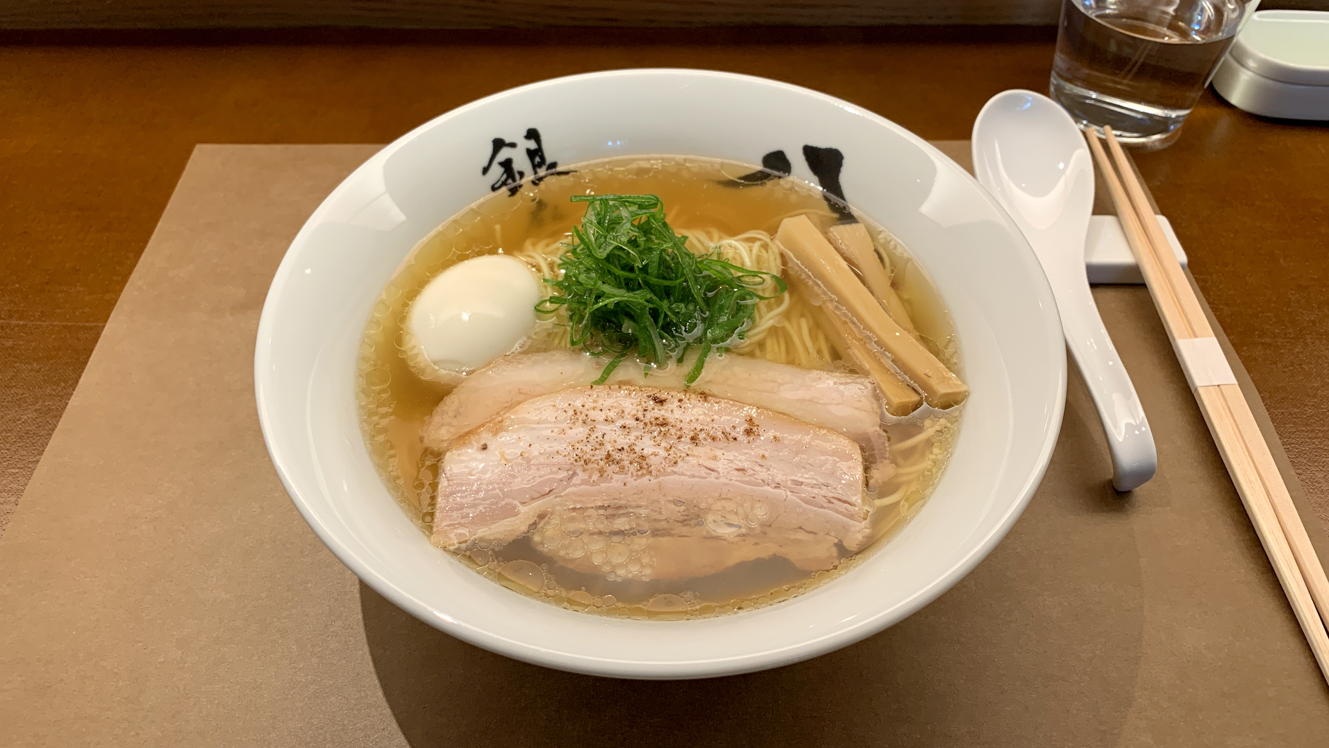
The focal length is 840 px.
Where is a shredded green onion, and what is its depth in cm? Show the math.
Position in the image: (647, 289)
Endpoints: (562, 254), (748, 326)
Apparent size = sqrt((748 - 562)^2 + (326 - 254)^2) = 199 px
Actual size: about 5.7 cm
Depth = focal length * actual size / apparent size = 840 * 5.7 / 199 = 24.1 cm
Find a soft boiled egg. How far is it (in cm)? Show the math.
Position in the image: (471, 317)
Endpoints: (409, 362), (532, 270)
Apparent size = sqrt((532 - 409)^2 + (362 - 270)^2) = 154 px
Actual size: about 4.3 cm
Depth = focal length * actual size / apparent size = 840 * 4.3 / 154 = 23.5 cm
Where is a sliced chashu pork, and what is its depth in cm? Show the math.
Position in the image: (716, 377)
Endpoints: (453, 389), (880, 405)
Apparent size = sqrt((880 - 453)^2 + (405 - 389)^2) = 427 px
Actual size: about 11.6 cm
Depth = focal length * actual size / apparent size = 840 * 11.6 / 427 = 22.8 cm
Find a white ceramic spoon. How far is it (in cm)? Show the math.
Position in the image: (1055, 234)
Endpoints: (1008, 91), (1139, 485)
Apparent size = sqrt((1139 - 1008)^2 + (485 - 91)^2) = 415 px
Actual size: about 13.5 cm
Depth = focal length * actual size / apparent size = 840 * 13.5 / 415 = 27.3 cm
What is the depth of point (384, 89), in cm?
34.7
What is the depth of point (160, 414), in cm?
24.2
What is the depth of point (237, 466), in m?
0.23
